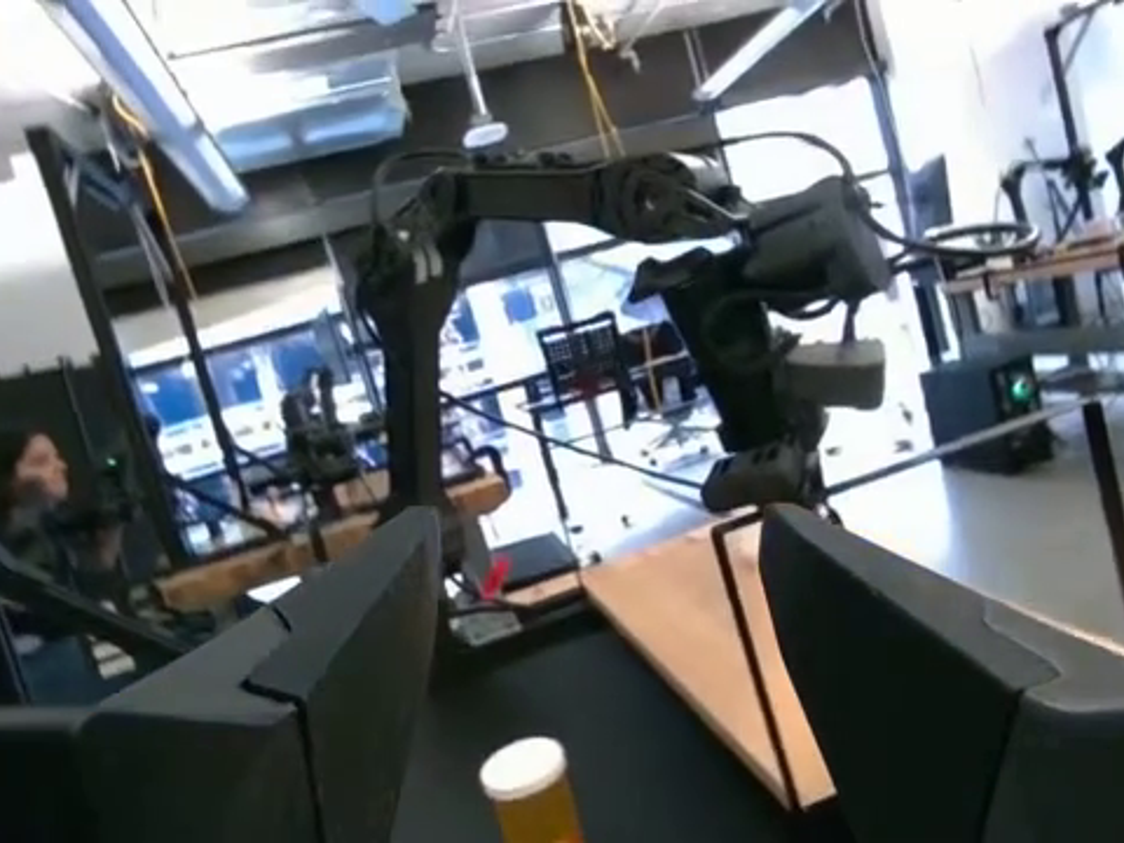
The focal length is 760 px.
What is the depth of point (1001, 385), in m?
2.936
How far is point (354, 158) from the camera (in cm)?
408.5
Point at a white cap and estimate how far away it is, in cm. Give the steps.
Position in the image: (521, 771)
Endpoints: (484, 788), (563, 749)
Span in pixels = √((563 - 484)² + (788 - 749)²) = 88 px
Physical span ≈ 4.6 cm
Depth = focal length × physical span / span in pixels = 760 × 4.6 / 88 = 39.7 cm
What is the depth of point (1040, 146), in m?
3.410
